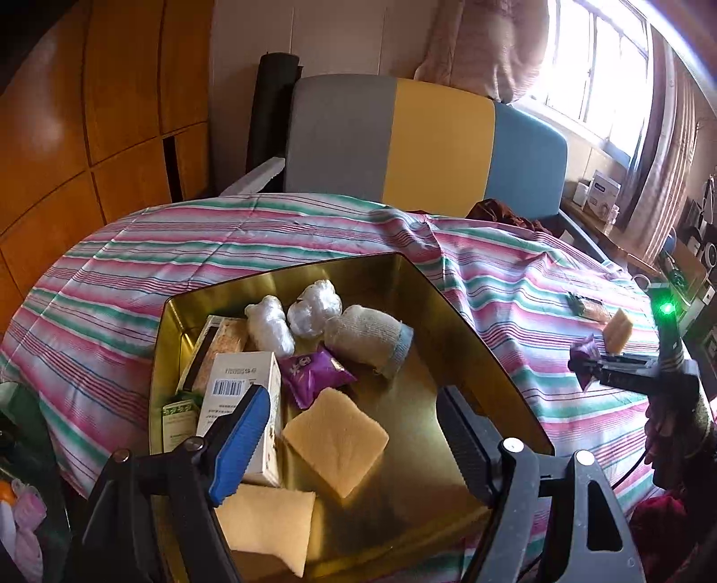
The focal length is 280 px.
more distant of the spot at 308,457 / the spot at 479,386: The spot at 479,386.
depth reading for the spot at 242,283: 27.1 cm.
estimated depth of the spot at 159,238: 42.3 cm.
